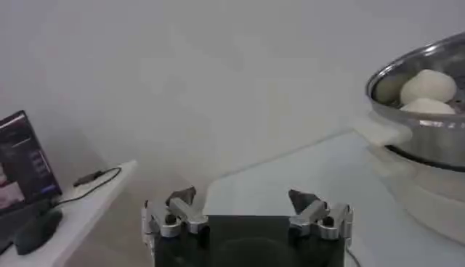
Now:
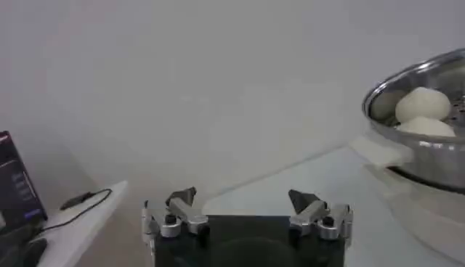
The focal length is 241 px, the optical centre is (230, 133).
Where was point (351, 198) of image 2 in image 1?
[352, 180]
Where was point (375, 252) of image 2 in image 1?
[372, 230]
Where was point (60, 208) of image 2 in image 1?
[73, 185]
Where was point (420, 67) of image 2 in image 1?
[426, 50]
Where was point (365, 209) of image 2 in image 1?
[365, 191]
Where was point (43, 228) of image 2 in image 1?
[58, 202]
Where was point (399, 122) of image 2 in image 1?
[402, 104]
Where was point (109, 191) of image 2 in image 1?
[119, 169]
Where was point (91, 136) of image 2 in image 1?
[101, 117]
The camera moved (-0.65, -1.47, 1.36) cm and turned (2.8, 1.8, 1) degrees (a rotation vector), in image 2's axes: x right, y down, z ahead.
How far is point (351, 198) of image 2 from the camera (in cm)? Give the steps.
Match in image 1: (352, 180)
Lens distortion: small
With the camera's turn undone = (352, 180) rotated by (-2.8, -1.8, -1) degrees = (345, 189)
Shift in y = 189 - 198 = -9 px, too small to triangulate
Estimated depth ~ 52.8 cm
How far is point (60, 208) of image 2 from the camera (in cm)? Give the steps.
Match in image 1: (73, 185)
Lens distortion: small
With the camera's turn undone = (73, 185) rotated by (-2.8, -1.8, -1) degrees = (61, 202)
Shift in y = 202 - 208 = -6 px, too small to triangulate
Estimated depth ~ 65.3 cm
